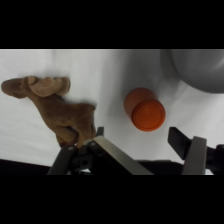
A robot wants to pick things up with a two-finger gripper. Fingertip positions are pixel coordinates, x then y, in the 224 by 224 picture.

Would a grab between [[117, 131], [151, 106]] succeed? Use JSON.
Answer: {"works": false, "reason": "finger_hits_object"}

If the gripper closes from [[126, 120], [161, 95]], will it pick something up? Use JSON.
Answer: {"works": true}

